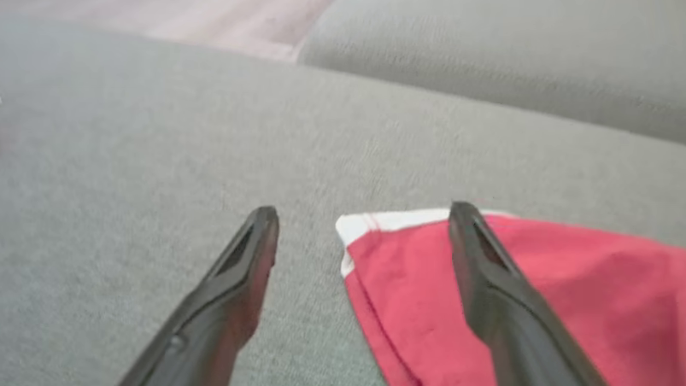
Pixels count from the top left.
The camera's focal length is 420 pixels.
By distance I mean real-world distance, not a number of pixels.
Operator: What is the distance between point [54, 181] and point [55, 53], measured point to point?
Robot: It's about 19 centimetres.
Operator: Report the depth value at point [127, 137].
Robot: Depth: 25 centimetres.
Operator: Along the viewing direction, how far away is point [673, 10]?
Robot: Approximately 53 centimetres.
Operator: Tell me the distance from the viewpoint to point [382, 90].
Robot: Estimated at 31 centimetres.
Operator: Estimate how far from the lens point [389, 322] is.
Robot: 16 centimetres from the camera.
